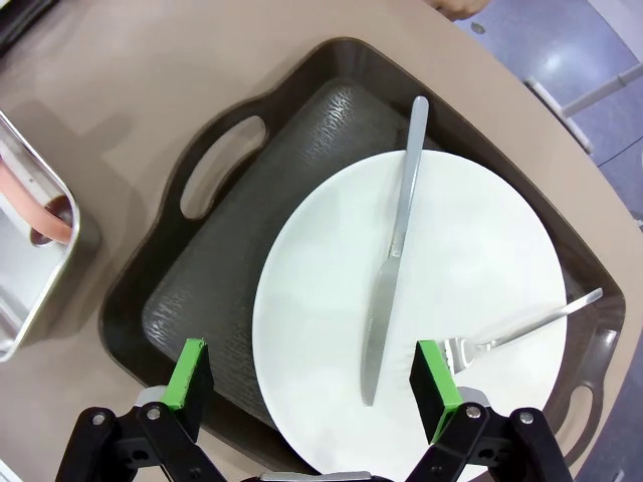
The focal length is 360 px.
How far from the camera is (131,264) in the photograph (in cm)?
20.5

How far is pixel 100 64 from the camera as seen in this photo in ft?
0.787

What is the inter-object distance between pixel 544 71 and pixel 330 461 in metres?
1.890

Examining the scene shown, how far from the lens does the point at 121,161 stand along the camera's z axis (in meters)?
0.237

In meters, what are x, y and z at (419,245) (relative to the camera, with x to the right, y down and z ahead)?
(0.068, -0.001, 0.252)

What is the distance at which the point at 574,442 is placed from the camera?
28.2cm

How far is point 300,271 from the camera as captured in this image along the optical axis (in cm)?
23.1

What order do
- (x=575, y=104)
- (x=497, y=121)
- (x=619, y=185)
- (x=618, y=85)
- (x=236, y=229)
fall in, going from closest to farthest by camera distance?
(x=236, y=229)
(x=497, y=121)
(x=618, y=85)
(x=575, y=104)
(x=619, y=185)

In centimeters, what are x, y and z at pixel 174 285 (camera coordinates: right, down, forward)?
(-9.9, 2.5, 22.9)

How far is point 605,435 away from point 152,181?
2.084 m

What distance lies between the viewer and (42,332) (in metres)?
0.203

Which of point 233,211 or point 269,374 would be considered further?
point 233,211

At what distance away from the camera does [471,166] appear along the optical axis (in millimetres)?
257

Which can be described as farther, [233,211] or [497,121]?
[497,121]

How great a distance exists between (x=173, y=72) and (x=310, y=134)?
0.124 m

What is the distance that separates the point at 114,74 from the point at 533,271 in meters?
0.382

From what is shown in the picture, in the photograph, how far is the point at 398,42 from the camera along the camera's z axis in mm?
292
